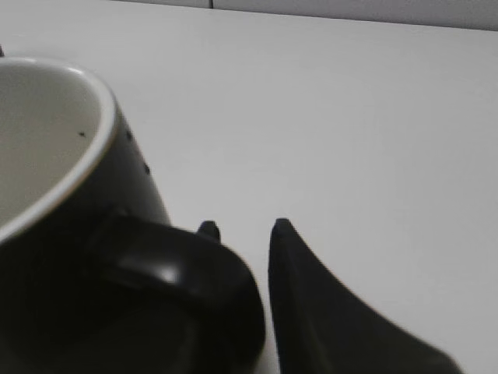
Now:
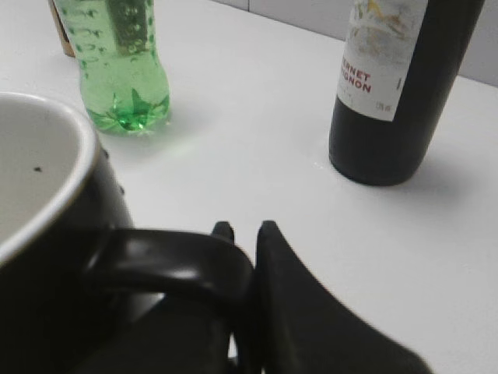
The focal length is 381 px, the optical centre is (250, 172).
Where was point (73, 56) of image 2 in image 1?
out of view
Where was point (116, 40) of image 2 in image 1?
out of view
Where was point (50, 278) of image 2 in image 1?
on the gripper
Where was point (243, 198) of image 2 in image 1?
out of view
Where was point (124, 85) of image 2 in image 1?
out of view
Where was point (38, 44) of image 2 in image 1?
out of view
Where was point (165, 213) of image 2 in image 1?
out of view
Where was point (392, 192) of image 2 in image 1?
out of view
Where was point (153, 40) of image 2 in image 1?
out of view
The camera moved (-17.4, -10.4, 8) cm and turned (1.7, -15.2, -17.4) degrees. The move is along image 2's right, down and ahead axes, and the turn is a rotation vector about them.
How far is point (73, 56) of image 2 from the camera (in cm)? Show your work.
Match in image 1: out of view, so can't triangulate
Estimated depth ≈ 36.6 cm
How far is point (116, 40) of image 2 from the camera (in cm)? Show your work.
Match in image 1: out of view, so can't triangulate
Estimated depth ≈ 23.1 cm
